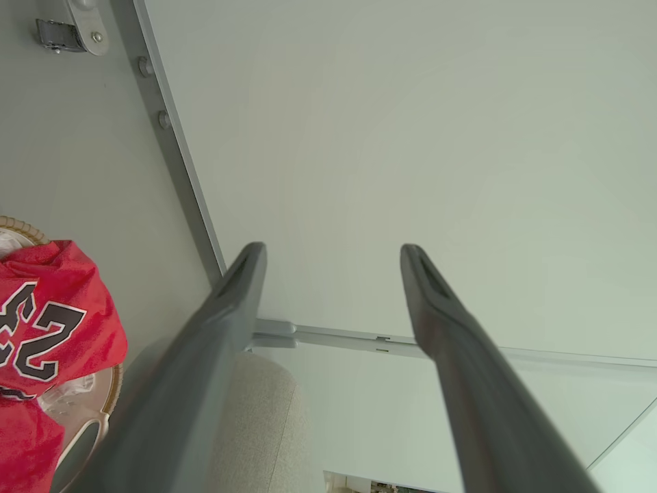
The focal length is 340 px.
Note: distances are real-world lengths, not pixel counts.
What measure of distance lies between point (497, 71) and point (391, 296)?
522 millimetres

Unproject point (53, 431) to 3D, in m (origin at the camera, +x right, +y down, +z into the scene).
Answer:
(-0.290, 0.196, 0.340)

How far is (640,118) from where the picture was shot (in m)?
0.467

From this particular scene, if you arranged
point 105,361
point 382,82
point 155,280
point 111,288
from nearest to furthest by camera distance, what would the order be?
point 105,361 → point 382,82 → point 111,288 → point 155,280

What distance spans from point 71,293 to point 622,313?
97.7 cm

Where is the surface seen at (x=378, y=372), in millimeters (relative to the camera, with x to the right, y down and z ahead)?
(156, 382, 1029)

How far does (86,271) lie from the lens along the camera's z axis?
352mm

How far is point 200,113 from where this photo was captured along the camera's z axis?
1.999ft

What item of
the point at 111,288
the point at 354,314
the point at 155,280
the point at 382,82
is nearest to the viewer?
the point at 382,82

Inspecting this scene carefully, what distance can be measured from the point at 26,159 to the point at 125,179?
18.1cm

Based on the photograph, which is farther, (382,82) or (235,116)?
(235,116)

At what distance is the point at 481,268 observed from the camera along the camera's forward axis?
0.710m

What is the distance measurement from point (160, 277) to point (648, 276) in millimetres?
998

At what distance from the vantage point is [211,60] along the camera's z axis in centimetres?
54.6

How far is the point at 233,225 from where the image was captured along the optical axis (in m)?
0.765

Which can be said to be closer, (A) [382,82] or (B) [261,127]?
(A) [382,82]

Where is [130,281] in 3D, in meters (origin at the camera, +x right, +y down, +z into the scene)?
(-0.385, 0.067, 0.641)

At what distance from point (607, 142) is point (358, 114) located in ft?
1.280

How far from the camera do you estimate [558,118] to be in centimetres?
49.4

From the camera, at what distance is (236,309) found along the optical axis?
80 mm

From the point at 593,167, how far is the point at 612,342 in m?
0.484

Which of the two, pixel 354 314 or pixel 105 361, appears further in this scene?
pixel 354 314

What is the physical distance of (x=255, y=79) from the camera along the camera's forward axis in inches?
21.73
